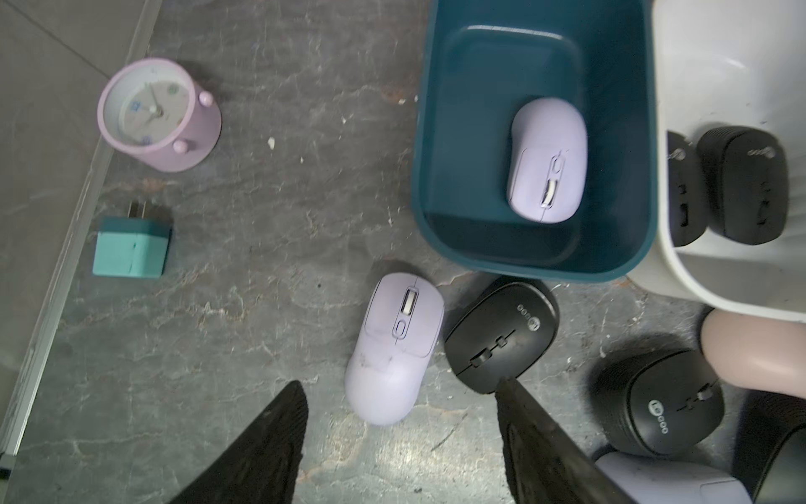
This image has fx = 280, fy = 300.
[request] Within 4.9 cm, is the end effector aimed at the loose lilac mouse at (394, 348)?
[reply] no
[request] how far ahead along the gripper direction is the loose lilac mouse at (394, 348)
Report lengths in cm.
[reply] 8.5 cm
